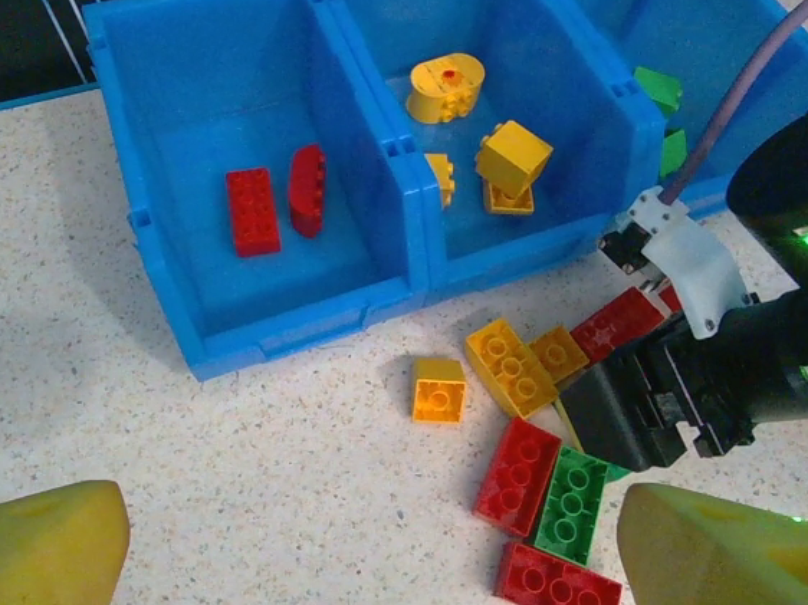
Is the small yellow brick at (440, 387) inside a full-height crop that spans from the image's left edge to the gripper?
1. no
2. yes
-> 1
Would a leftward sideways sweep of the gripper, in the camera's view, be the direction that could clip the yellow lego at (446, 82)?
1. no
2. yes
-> 1
